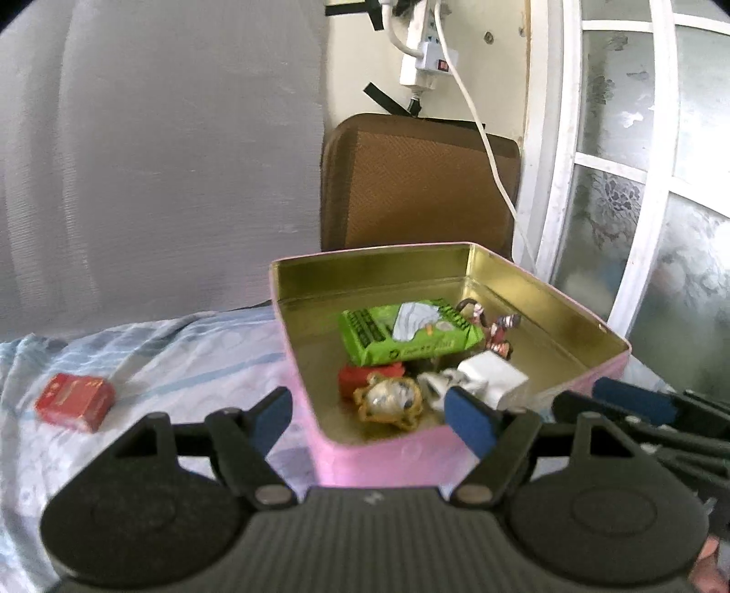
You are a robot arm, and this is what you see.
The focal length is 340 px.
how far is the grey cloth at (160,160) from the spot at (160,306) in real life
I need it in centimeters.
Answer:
20.0 cm
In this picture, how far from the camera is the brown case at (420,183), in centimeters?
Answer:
46.5 cm
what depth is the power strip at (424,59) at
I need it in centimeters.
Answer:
33.6 cm
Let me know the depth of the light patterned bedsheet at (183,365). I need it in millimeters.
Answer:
314 mm
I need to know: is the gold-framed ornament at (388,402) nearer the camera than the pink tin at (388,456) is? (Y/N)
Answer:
N
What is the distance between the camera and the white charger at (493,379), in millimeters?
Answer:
275 mm
